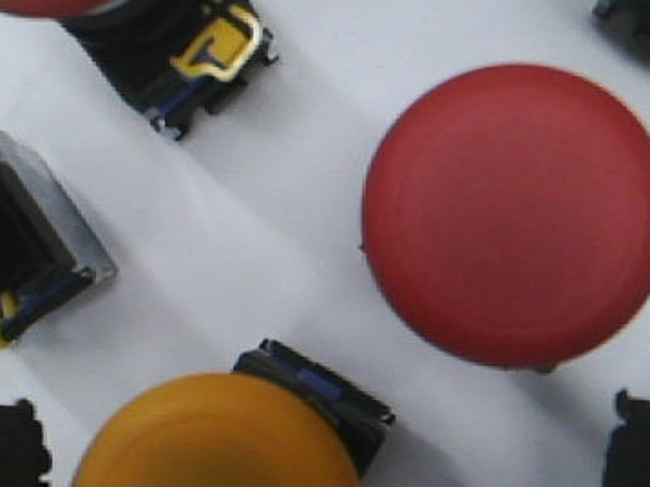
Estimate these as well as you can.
The camera sees pixel x=542, y=9 at a depth of 187 millimetres.
Pixel x=422, y=19 appears at a camera distance of 190 millimetres.
The depth gap between pixel x=415, y=136 and the farther pixel x=487, y=33 is 75 millimetres.
Pixel x=525, y=207 sits 110 millimetres from the camera.
A straight line from pixel x=525, y=207 to pixel x=335, y=198 would be 81 millimetres long.
The direct distance between pixel x=422, y=19 and pixel x=319, y=467 works out to 112 millimetres.
